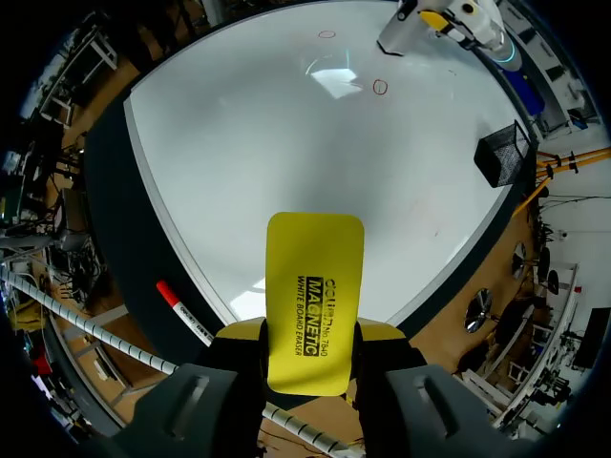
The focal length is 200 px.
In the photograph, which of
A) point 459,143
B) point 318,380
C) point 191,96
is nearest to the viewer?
point 318,380

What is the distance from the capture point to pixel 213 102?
208 mm

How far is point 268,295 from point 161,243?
0.205m

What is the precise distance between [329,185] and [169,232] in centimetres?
20.2

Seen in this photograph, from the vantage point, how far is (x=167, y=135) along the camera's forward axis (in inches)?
7.96

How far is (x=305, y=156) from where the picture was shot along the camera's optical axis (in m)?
0.217

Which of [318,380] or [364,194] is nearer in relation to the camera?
[318,380]

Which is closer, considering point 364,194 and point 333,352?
point 333,352

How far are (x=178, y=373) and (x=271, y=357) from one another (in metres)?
0.050

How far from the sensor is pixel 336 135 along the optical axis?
22.0 cm

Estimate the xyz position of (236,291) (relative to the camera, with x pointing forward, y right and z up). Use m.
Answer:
(0.210, -0.084, -0.065)

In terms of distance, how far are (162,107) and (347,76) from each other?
284mm

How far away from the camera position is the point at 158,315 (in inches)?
8.08

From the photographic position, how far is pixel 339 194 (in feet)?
0.721

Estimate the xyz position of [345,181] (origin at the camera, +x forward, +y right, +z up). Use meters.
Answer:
(0.220, 0.039, 0.058)

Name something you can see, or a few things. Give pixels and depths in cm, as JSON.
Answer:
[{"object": "eraser", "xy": [314, 268], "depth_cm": 9.5}]

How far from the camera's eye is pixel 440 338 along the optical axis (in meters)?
0.247

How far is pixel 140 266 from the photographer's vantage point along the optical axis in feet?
0.668
